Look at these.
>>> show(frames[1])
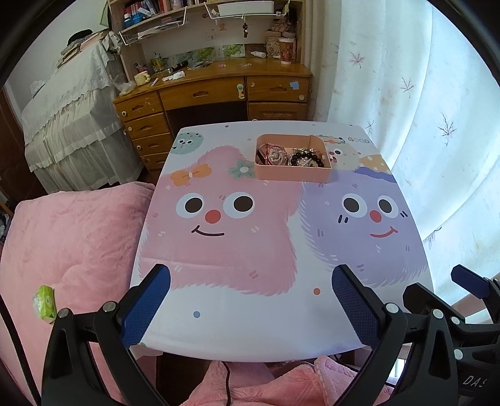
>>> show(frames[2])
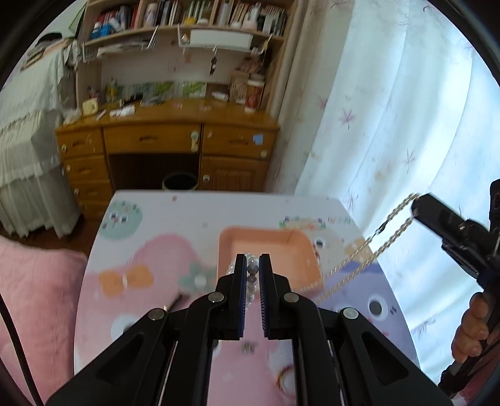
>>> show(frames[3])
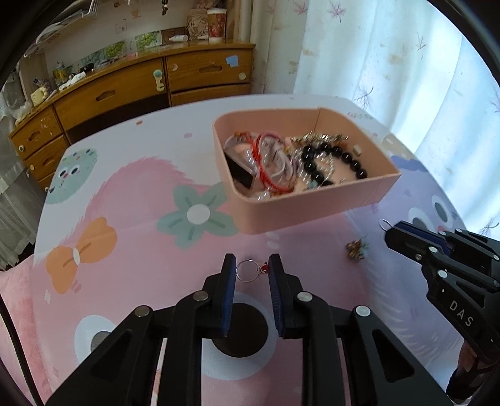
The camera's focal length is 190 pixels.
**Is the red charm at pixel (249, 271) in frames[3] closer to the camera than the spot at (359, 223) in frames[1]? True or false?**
true

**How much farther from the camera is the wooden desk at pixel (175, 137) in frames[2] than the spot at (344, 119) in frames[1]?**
13.3 cm

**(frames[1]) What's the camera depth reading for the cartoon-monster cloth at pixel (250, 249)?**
35.8 cm

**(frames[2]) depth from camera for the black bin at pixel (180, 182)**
119.5 cm

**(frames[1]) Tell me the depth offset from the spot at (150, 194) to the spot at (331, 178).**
-24.7 cm

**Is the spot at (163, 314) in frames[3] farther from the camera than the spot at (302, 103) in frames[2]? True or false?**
false

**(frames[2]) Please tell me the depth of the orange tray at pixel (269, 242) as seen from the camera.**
39.8 cm

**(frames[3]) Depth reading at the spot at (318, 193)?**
13.7 cm

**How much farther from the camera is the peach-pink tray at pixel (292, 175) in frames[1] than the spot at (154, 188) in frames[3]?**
24.4 cm

